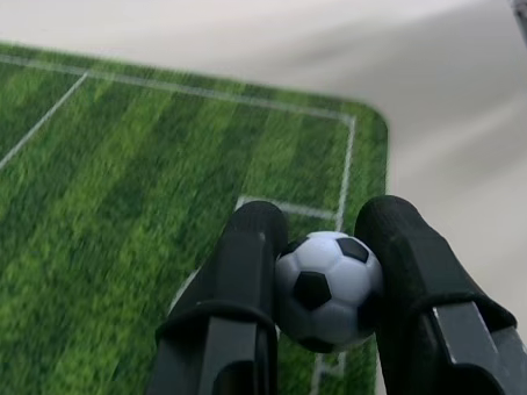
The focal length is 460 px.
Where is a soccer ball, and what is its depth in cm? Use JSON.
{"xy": [326, 287], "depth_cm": 7.7}
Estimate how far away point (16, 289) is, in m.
0.12
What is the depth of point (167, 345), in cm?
6.2
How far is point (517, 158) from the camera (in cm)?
16.0
